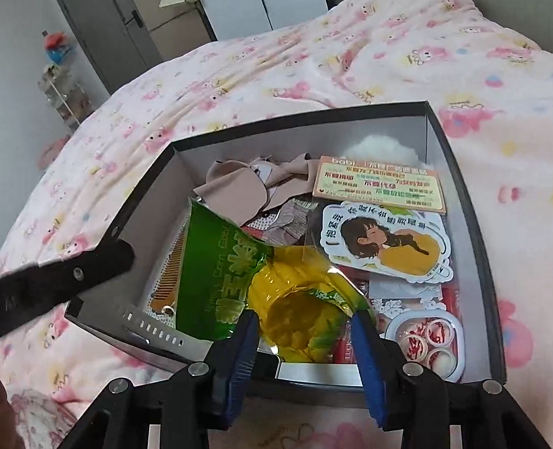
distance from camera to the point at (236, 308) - 7.7 in
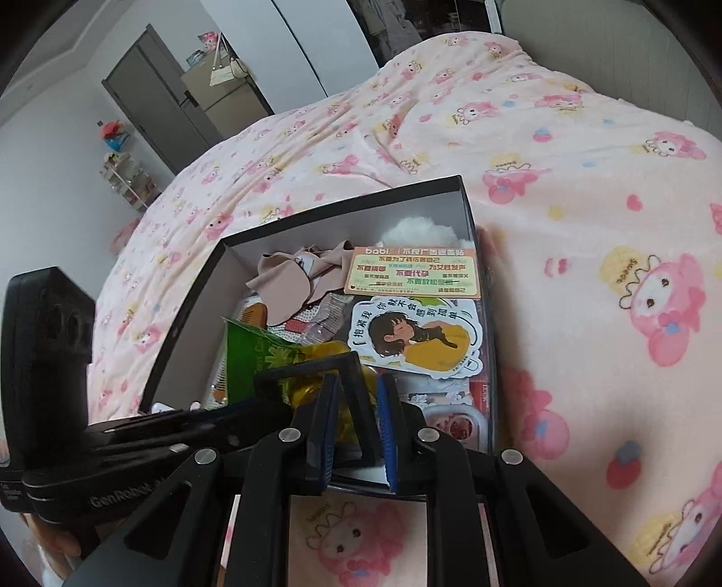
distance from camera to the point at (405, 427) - 3.3 in
